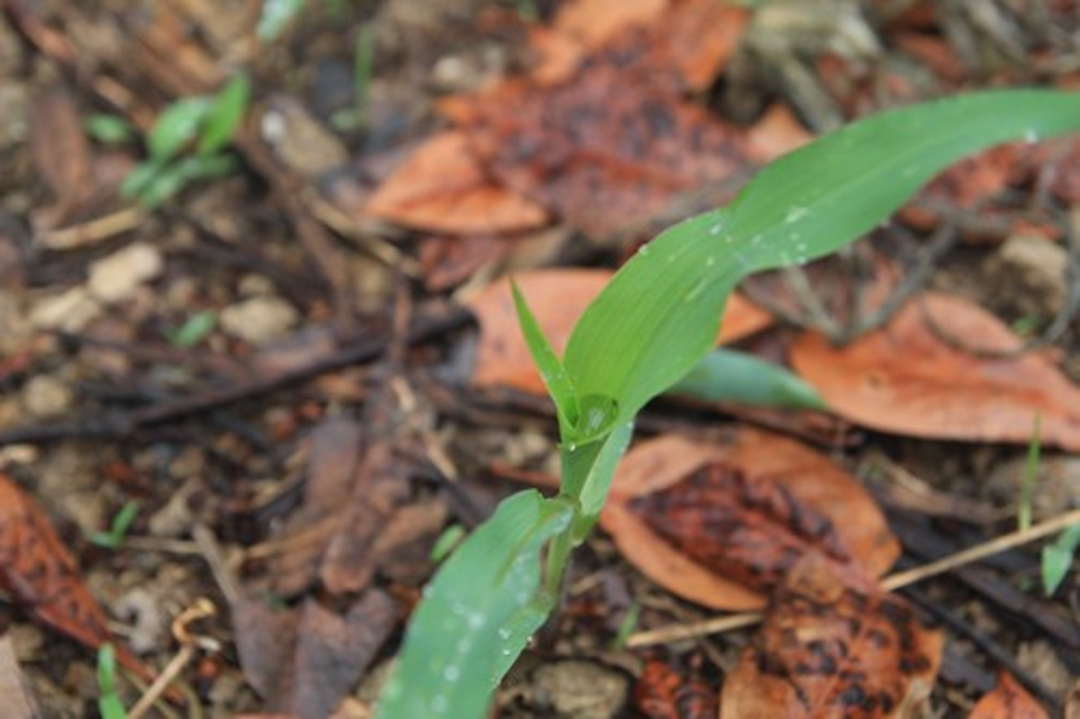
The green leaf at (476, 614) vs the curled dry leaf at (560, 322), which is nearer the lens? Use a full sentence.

Between the curled dry leaf at (560, 322) and the green leaf at (476, 614), the nearer to the camera turns out to be the green leaf.

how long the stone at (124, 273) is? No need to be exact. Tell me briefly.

At its longest, the stone at (124, 273) measures roughly 21mm.

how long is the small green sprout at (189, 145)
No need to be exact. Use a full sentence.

Measured end to end, the small green sprout at (189, 145) is approximately 44mm.

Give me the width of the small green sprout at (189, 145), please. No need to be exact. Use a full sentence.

Side to side, the width of the small green sprout at (189, 145) is about 23mm.

